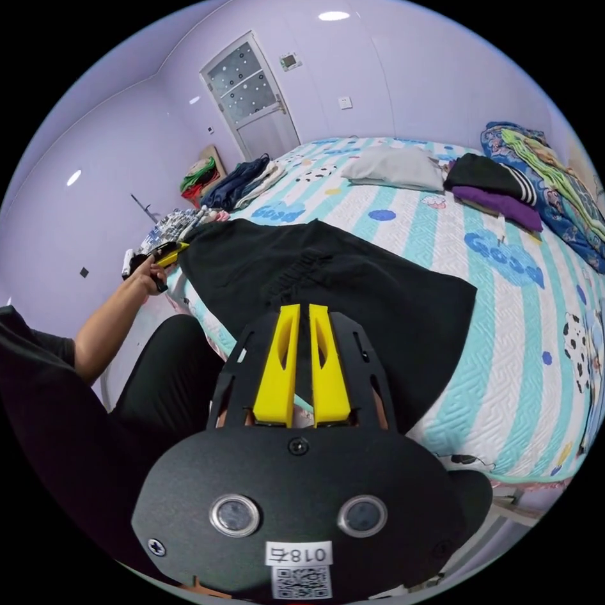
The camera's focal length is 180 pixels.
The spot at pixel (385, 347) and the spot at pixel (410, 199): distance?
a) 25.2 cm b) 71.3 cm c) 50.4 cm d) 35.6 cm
c) 50.4 cm
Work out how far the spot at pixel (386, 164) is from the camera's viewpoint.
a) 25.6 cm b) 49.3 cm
b) 49.3 cm
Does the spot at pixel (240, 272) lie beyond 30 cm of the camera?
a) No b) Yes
b) Yes
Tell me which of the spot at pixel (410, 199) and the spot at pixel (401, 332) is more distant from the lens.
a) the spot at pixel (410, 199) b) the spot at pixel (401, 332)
a) the spot at pixel (410, 199)
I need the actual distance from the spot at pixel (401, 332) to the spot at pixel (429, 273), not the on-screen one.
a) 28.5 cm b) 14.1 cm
b) 14.1 cm
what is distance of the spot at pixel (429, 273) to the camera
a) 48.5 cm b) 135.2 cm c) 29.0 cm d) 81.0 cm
c) 29.0 cm
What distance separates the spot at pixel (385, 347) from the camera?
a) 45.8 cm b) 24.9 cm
b) 24.9 cm
